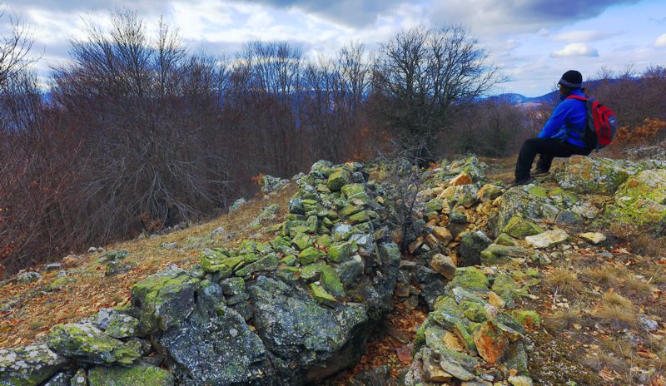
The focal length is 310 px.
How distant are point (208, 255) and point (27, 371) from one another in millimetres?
2051

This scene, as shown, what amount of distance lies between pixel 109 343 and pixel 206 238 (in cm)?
418

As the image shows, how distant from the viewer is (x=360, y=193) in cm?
687

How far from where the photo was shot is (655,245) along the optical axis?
4.28m

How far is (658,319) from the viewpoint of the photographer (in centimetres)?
308

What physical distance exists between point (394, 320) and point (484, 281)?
1.62 m

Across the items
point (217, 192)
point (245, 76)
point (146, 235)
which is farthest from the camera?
point (245, 76)

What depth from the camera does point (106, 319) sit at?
3.27 m

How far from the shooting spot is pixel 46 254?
891 cm

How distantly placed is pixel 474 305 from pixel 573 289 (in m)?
1.41

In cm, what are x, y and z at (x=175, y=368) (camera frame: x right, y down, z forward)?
(-157, 175, 312)

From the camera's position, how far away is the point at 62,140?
1189 centimetres

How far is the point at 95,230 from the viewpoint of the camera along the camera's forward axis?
12.2 m

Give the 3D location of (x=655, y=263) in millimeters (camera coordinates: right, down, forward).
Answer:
(4157, 907, 4035)

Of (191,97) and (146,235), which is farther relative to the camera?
(191,97)

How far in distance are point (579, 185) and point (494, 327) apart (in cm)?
455

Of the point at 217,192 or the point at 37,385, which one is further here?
the point at 217,192

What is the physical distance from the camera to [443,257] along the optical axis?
18.4 feet

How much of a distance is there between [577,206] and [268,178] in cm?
1300

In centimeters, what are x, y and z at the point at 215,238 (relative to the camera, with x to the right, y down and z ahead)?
(-259, 100, 689)

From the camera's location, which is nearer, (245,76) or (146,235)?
(146,235)

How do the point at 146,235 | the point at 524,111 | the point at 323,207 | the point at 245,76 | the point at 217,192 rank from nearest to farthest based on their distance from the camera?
the point at 323,207 < the point at 146,235 < the point at 217,192 < the point at 245,76 < the point at 524,111

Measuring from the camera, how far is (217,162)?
1781 cm
